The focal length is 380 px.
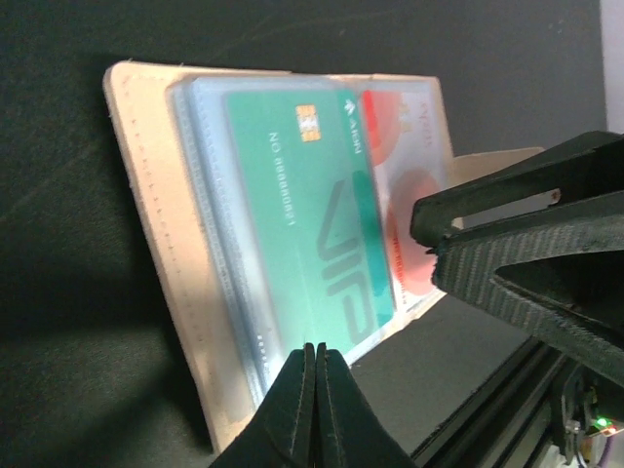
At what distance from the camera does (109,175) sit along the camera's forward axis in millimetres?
90

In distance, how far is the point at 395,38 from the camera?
0.565ft

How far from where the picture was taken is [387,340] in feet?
0.535

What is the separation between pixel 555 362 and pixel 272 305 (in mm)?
310

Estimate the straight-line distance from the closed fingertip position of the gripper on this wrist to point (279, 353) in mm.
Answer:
17

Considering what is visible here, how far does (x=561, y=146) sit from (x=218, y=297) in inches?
5.17

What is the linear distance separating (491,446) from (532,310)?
172 millimetres

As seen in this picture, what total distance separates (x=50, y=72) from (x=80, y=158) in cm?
1.9

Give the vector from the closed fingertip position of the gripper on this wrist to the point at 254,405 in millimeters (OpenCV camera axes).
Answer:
(-17, 15, 13)

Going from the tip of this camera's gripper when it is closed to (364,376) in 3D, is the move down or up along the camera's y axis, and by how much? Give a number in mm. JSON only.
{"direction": "down", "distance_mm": 22}

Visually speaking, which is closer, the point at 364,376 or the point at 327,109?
the point at 327,109

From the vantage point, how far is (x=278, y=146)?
109 mm

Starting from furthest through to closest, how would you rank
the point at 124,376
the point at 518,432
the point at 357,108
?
the point at 518,432 > the point at 357,108 > the point at 124,376

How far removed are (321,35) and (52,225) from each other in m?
0.110

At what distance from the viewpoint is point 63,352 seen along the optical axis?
0.083 metres

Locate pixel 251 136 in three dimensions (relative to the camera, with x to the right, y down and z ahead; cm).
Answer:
(-1.7, -2.7, 10.3)

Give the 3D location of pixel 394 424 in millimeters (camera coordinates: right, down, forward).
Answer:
(35, 81, 165)

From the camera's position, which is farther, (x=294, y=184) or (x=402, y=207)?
(x=402, y=207)

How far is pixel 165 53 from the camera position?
100mm

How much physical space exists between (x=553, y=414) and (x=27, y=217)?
376 millimetres

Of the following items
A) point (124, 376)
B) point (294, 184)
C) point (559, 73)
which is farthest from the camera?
point (559, 73)

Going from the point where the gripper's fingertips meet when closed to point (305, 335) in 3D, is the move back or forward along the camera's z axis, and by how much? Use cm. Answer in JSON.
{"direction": "forward", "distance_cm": 2.0}

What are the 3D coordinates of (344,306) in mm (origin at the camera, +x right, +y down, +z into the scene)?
(11, 23, 128)

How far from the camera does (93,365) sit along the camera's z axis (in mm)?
86

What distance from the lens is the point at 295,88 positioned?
0.114 m

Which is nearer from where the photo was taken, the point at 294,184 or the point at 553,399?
the point at 294,184

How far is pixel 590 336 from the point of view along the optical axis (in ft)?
0.346
